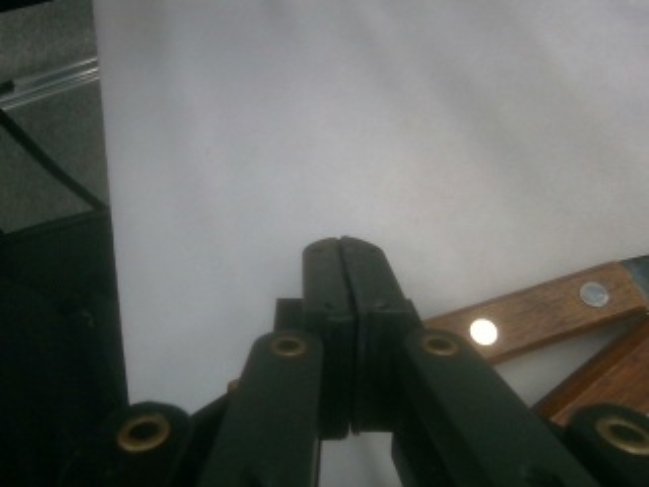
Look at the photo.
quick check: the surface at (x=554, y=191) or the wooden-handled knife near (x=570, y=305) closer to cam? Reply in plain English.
Of the wooden-handled knife near (x=570, y=305) and the surface at (x=554, y=191), the one nearer the lens is the wooden-handled knife near (x=570, y=305).
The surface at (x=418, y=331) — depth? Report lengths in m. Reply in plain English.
Measured from the camera, the surface at (x=418, y=331) is 0.071 meters away.
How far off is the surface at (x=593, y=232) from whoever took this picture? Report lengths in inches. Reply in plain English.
The camera is separated from the surface at (x=593, y=232) by 4.9 inches.
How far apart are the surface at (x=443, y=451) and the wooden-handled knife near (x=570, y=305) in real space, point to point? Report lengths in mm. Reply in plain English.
The surface at (x=443, y=451) and the wooden-handled knife near (x=570, y=305) are 66 millimeters apart.
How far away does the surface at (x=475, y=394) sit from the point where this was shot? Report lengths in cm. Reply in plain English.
Measured from the camera, the surface at (x=475, y=394) is 5.7 centimeters away.
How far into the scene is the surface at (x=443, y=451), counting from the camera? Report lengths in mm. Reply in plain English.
The surface at (x=443, y=451) has a depth from the camera of 53 millimeters.
